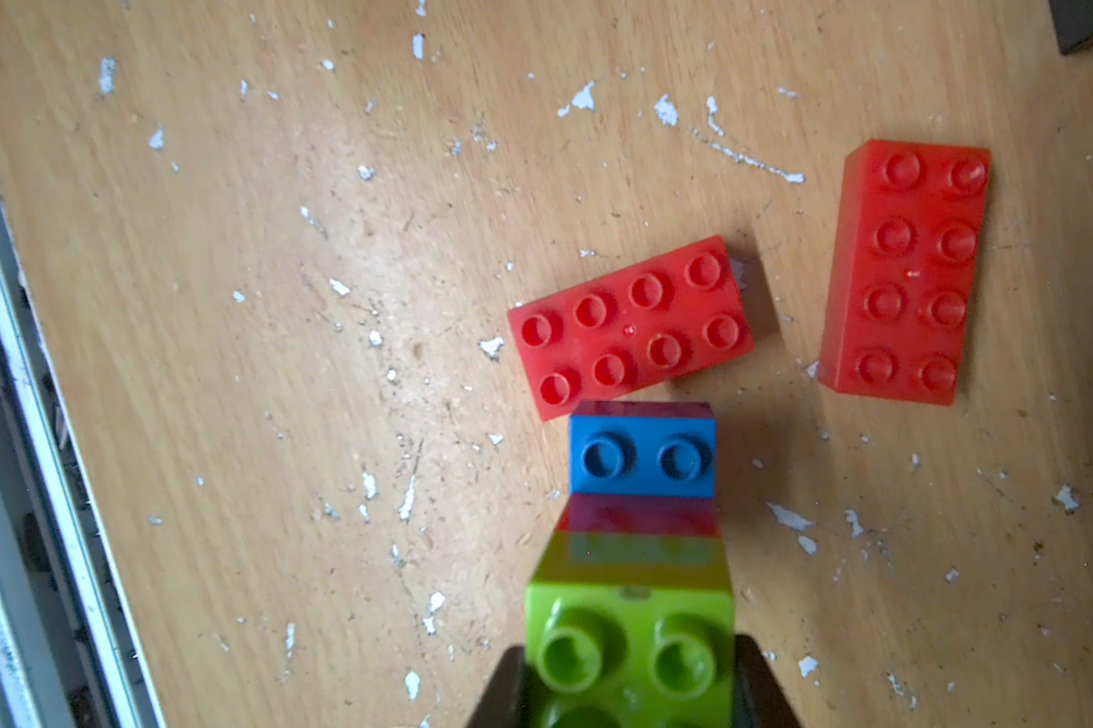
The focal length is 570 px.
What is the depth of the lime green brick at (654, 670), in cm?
8.1
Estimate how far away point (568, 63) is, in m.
0.170
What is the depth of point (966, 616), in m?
0.173
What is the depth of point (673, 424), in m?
0.118
